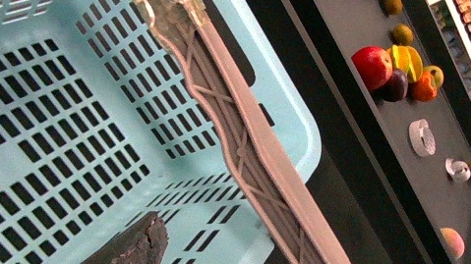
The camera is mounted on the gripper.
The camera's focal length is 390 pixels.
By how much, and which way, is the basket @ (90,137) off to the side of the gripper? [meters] left by 0.206
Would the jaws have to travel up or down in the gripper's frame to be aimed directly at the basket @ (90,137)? down
